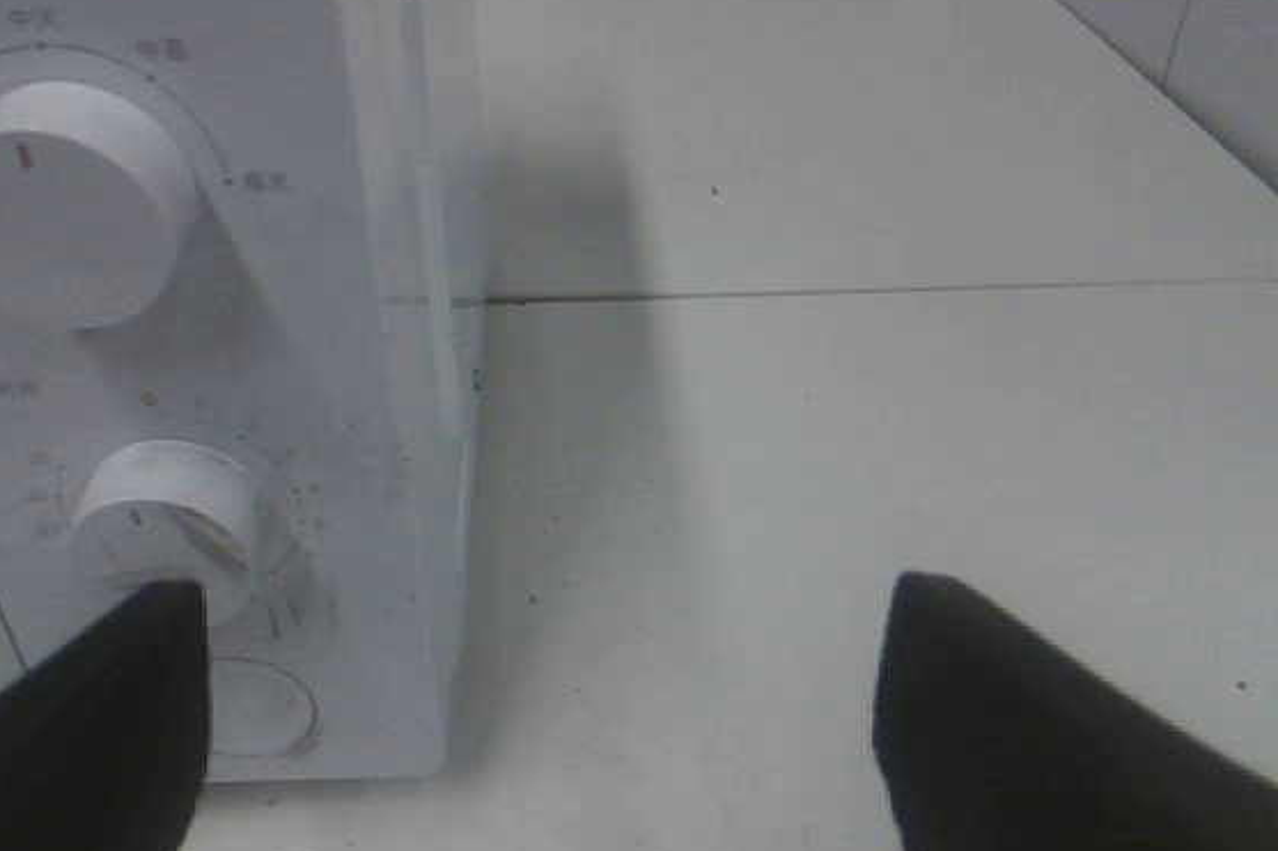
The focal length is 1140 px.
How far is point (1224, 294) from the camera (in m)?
0.509
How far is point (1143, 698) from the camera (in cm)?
32.9
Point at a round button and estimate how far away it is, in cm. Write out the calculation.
Location: (67, 193)
Endpoints: (11, 307), (117, 96)
Span in pixels = sqrt((117 - 11)^2 + (307 - 96)^2) = 236 px
True span ≈ 3.9 cm
Distance = focal length * true span / span in pixels = 1140 * 3.9 / 236 = 18.8 cm
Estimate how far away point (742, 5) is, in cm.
84.9
